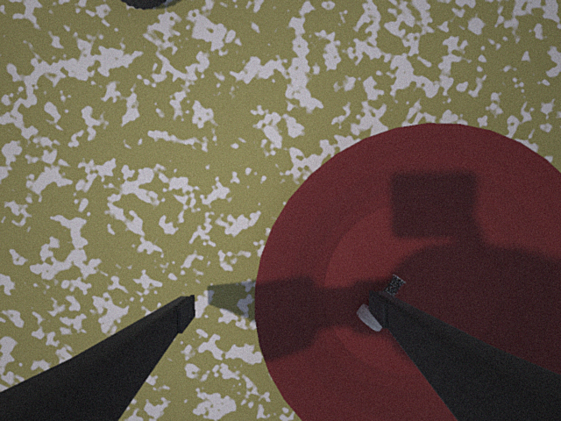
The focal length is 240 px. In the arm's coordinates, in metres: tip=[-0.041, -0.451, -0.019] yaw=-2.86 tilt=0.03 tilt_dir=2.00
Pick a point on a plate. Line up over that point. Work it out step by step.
Plate: pixel (426, 232)
Going straight down, the gripper lands at: (282, 302)
Offset right in the image ≈ 0.089 m
Offset up in the image ≈ 0.036 m
Image right, in the arm's axes = (cos(yaw), sin(yaw)) = (cos(-2.86), sin(-2.86)) = (-0.961, -0.278)
Image up, in the arm's axes = (-sin(yaw), cos(yaw)) = (0.278, -0.961)
Move = offset right × image right + offset up × image up = 0.089 × (-0.961, -0.278) + 0.036 × (0.278, -0.961) = (-0.076, -0.059) m
Goal = tip + move = (-0.041, -0.451) + (-0.076, -0.059) = (-0.117, -0.510) m
Distance to move = √((-0.076)² + (-0.059)²) = 0.096 m
Lined up already (within 0.02 m)? 0.096 ≥ 0.02, so no
